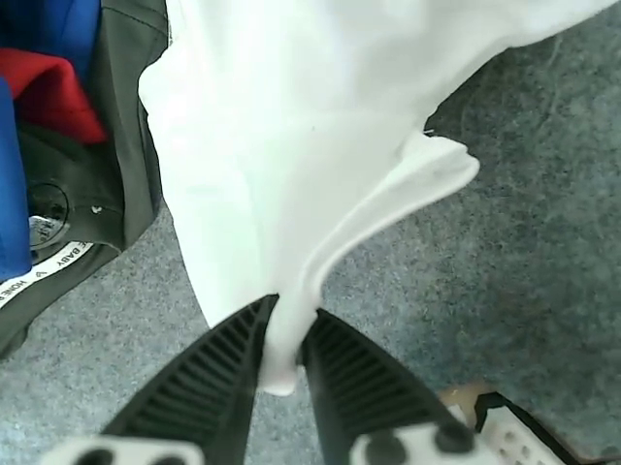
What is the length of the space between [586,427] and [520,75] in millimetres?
181

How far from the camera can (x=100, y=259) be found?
219 mm

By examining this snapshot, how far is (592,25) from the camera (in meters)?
0.192

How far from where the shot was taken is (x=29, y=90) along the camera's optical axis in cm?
19.2

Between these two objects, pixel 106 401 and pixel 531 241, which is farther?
pixel 106 401

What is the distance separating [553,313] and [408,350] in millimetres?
73

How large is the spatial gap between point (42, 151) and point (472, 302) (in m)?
0.210

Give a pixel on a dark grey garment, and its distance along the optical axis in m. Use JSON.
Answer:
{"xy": [127, 108], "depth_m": 0.205}

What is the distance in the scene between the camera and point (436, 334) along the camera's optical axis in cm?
22.5

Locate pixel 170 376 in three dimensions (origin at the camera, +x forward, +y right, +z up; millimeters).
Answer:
(95, -30, -31)

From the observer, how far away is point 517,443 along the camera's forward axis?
214 millimetres

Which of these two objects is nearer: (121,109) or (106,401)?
(121,109)

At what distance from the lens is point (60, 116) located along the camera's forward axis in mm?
202

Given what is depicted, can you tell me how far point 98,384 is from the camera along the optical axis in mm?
253

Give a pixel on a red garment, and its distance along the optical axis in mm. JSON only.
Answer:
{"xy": [53, 92], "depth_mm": 196}

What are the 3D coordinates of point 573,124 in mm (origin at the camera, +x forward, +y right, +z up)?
(200, 121, 50)

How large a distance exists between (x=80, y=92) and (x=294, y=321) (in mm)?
156

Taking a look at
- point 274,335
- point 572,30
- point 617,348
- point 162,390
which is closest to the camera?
point 162,390

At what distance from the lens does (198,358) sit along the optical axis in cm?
10.1

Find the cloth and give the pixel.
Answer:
[292, 145]
